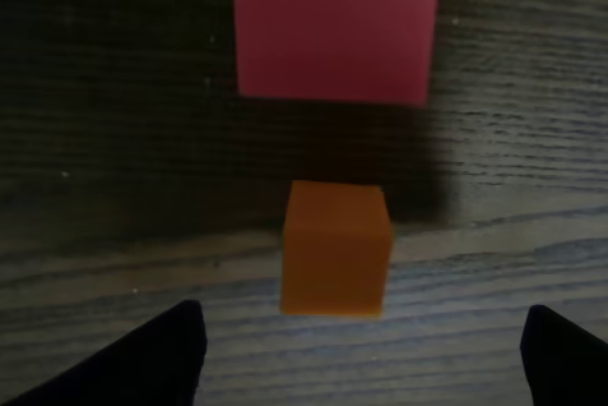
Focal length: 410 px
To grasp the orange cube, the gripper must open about 24 mm.
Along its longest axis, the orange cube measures 34 mm.
